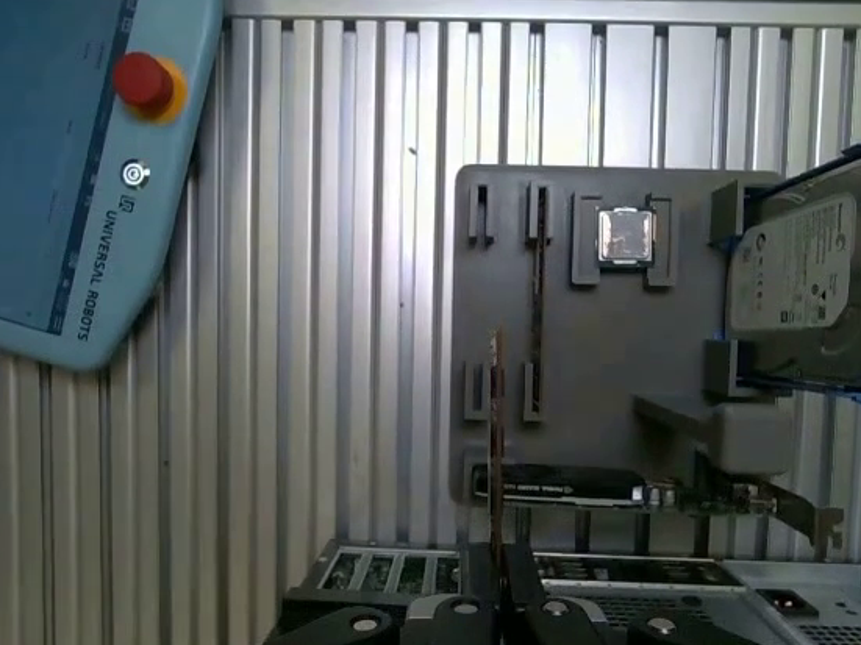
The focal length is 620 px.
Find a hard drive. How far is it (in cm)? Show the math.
Position in the image: (833, 270)
Edge pixels: (828, 387), (842, 166)
Span in the image = √((842 − 828)² + (387 − 166)²) = 221 px
Actual span ≈ 10.0 cm
Depth = focal length × actual span ÷ span in the image = 620 × 10.0 ÷ 221 = 28.1 cm
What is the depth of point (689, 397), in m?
0.389
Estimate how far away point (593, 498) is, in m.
0.325
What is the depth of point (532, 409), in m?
0.376
